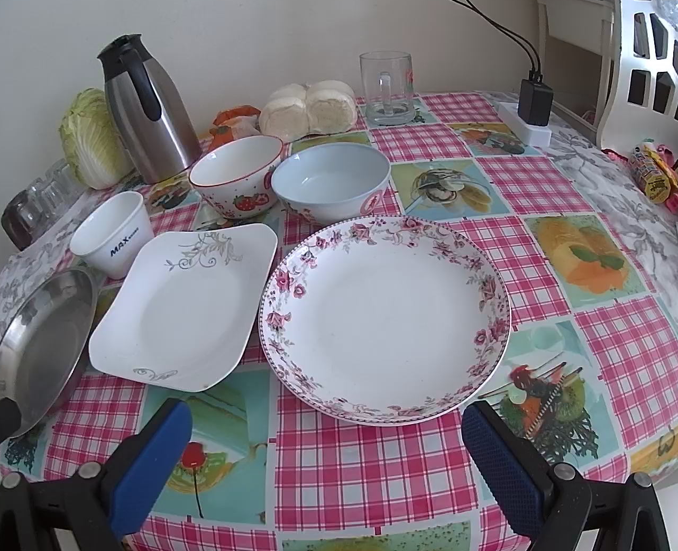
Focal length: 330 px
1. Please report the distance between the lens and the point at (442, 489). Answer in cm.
15.5
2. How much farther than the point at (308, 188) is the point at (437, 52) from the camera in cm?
22.7
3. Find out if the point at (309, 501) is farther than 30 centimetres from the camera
No.
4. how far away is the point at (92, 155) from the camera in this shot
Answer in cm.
45.0
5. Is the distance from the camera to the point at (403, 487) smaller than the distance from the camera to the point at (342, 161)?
Yes.
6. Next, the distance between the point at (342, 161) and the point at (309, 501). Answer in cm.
31.4
